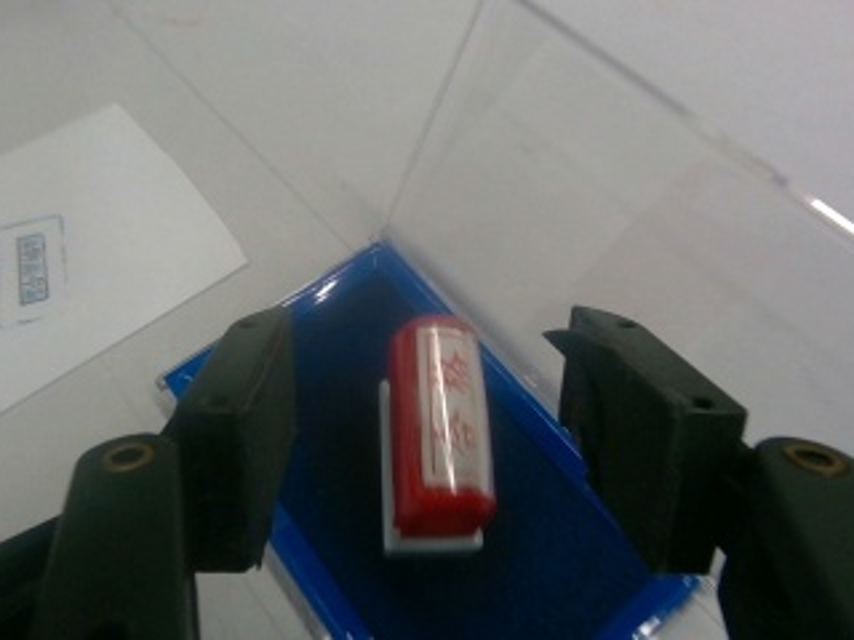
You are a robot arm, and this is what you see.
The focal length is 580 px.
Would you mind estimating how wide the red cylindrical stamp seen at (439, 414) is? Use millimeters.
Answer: 22 millimeters.
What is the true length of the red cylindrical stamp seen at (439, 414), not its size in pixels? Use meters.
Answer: 0.054 meters.
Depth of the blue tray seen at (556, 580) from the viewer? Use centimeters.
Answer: 14.7 centimeters.
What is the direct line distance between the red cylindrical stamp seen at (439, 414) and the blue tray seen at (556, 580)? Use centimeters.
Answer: 5.5 centimeters.
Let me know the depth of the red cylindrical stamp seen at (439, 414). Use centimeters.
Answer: 13.7 centimeters.
